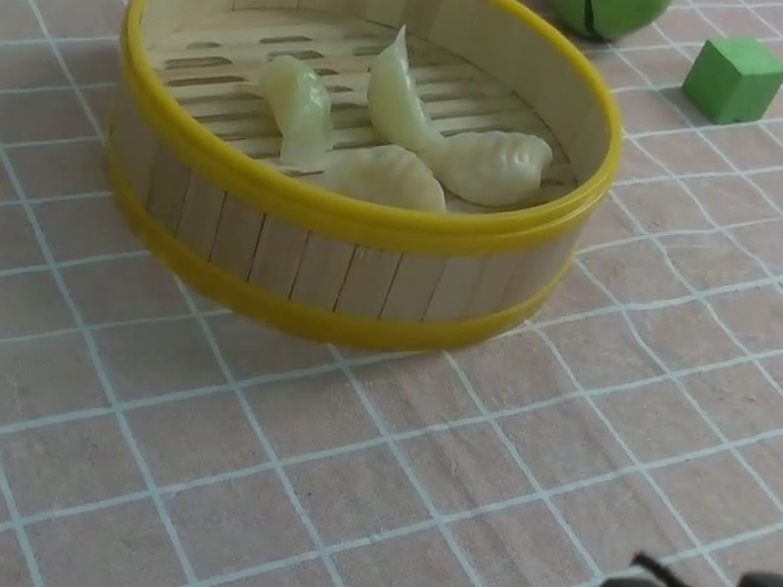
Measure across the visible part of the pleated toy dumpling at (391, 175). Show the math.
Actual size ≈ 4.8 cm
Opposite edges: (330, 164), (439, 184)
Size in the image = √((439 − 330)² + (184 − 164)²) = 111 px
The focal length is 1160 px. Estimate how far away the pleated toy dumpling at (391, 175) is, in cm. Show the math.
Distance from the camera = focal length × actual size ÷ size in the image = 1160 × 4.8 ÷ 111 = 50.2 cm
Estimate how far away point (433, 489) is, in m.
0.448
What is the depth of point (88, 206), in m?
0.523
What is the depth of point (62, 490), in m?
0.407
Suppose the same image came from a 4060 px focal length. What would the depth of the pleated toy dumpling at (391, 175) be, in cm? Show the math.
Distance from the camera = focal length × actual size ÷ size in the image = 4060 × 4.8 ÷ 111 = 175.6 cm
